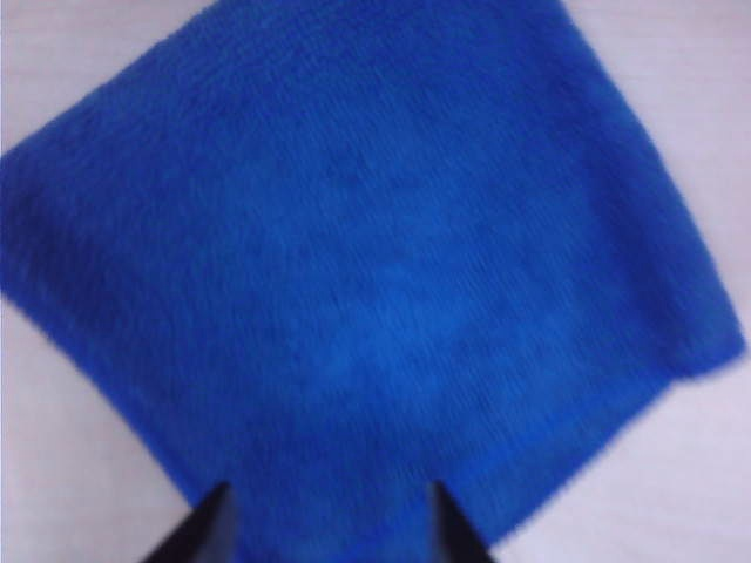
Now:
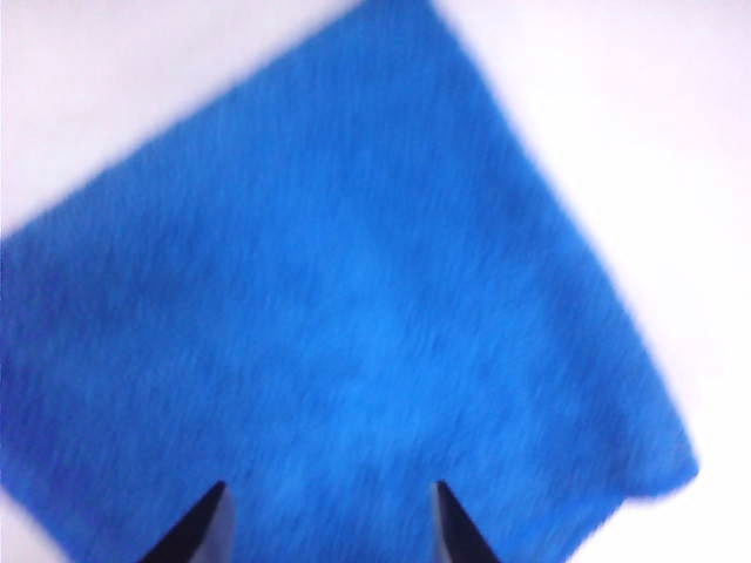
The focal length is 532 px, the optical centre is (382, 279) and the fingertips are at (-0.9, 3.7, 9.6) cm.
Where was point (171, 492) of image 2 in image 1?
[226, 368]
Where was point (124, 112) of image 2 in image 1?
out of view
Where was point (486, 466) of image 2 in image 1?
[528, 352]
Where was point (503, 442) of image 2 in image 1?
[545, 330]
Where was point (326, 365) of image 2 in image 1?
[368, 252]
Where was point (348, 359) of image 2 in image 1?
[390, 247]
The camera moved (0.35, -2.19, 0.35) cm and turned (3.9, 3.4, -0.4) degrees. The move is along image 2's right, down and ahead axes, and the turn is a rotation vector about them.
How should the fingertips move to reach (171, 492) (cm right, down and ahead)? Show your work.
Same point in image 1: (226, 368)
Lens distortion: small
Corrected for the turn = (226, 368) rotated by (-3.9, -3.4, 0.4) degrees = (188, 407)
Shift in y = 407 − 492 = -85 px
Pixels from centre = 407 − 279 = 128 px
Depth = (focal length × move down − pixels from centre × move ahead) / shift = (532 × (-2.19) − 128 × 0.35) / (-85) = (-1165.08 − 44.8) / (-85) = -1209.88 / (-85) = 14.2 cm
Right of the camera = (x − centre x) × depth / focal length = (171 − 382) × 14.2 / 532 = -5.6 cm
Down from the camera = (y − centre y) × depth / focal length = (492 − 279) × 14.2 / 532 = 5.7 cm
Offset = (right, down, depth) − fingertips = (-5.6, 5.7, 14.2) − (-0.9, 3.7, 9.6) = (-4.7, 2.0, 4.6) cm
Between the fingers? no
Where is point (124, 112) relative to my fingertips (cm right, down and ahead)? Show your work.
Same point in image 1: out of view, so can't triangulate
Depth ≈ 14.1 cm
Right of the camera = (x − centre x) × depth / focal length = (124 − 382) × 14.1 / 532 = -6.8 cm
Down from the camera = (y − centre y) × depth / focal length = (112 − 279) × 14.1 / 532 = -4.4 cm
Offset = (right, down, depth) − fingertips = (-6.8, -4.4, 14.1) − (-0.9, 3.7, 9.6) = (-5.9, -8.1, 4.5) cm
Between the fingers? no
